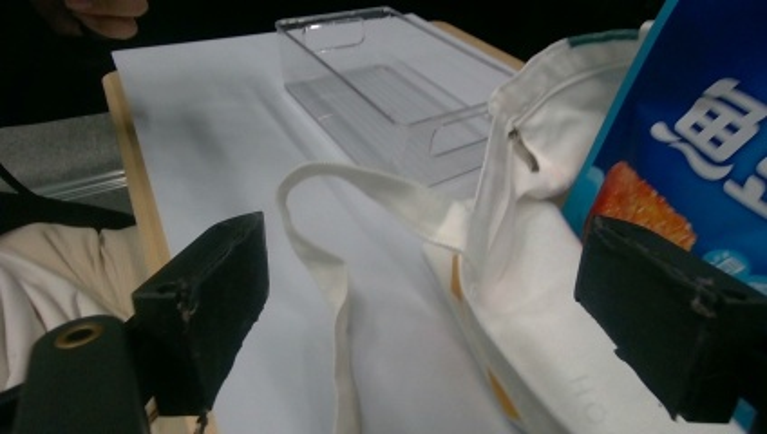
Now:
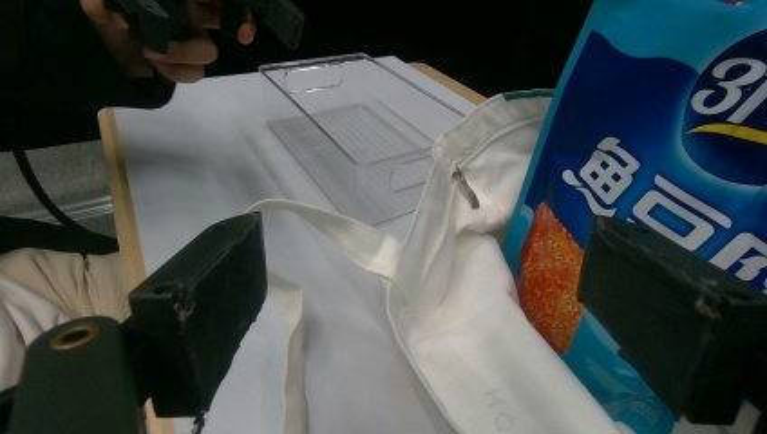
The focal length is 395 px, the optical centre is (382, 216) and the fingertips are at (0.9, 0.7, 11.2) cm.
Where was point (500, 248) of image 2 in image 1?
[563, 217]
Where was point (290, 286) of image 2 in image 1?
[333, 261]
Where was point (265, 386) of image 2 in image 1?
[308, 372]
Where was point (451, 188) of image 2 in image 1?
[508, 150]
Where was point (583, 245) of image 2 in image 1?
[683, 209]
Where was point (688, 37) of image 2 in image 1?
out of view
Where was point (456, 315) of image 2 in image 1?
[524, 292]
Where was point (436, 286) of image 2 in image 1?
[498, 259]
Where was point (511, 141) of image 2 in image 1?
[572, 96]
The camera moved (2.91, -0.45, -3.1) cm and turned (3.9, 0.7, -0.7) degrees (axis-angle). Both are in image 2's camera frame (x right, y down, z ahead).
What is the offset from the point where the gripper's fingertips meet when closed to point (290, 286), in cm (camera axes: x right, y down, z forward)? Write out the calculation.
Match in image 1: (333, 261)
Lens distortion: small
With the camera's turn undone = (333, 261) rotated by (-3.9, -0.7, 0.7) degrees = (327, 288)
Disparity in x = 327 - 290 = 37 px
Pixels from centre = 327 - 382 = -55 px
Depth = (focal length × move right - pixels from centre × move ahead) / disparity = (395 × 2.91 - (-55) × (-3.1)) / 37 = (1149.45 - 170.5) / 37 = 978.95 / 37 = 26.5 cm
Right of the camera = (x - centre x) × depth / focal length = (290 - 382) × 26.5 / 395 = -6.2 cm
Down from the camera = (y - centre y) × depth / focal length = (286 - 216) × 26.5 / 395 = 4.7 cm
From the fingertips = (right, down, depth) - fingertips = (-6.2, 4.7, 26.5) - (0.9, 0.7, 11.2) = (-7.1, 4.0, 15.3) cm
Between the fingers? no
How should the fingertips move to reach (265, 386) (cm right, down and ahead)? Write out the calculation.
Match in image 1: (308, 372)
Lens distortion: small
With the camera's turn undone = (308, 372) rotated by (-3.9, -0.7, 0.7) degrees = (299, 403)
Disparity in x = 299 - 265 = 34 px
Pixels from centre = 299 - 382 = -83 px
Depth = (focal length × move right - pixels from centre × move ahead) / disparity = (395 × 2.91 - (-83) × (-3.1)) / 34 = (1149.45 - 257.3) / 34 = 892.15 / 34 = 26.2 cm
Right of the camera = (x - centre x) × depth / focal length = (265 - 382) × 26.2 / 395 = -7.8 cm
Down from the camera = (y - centre y) × depth / focal length = (386 - 216) × 26.2 / 395 = 11.3 cm
From the fingertips = (right, down, depth) - fingertips = (-7.8, 11.3, 26.2) - (0.9, 0.7, 11.2) = (-8.7, 10.6, 15.0) cm
Between the fingers? no
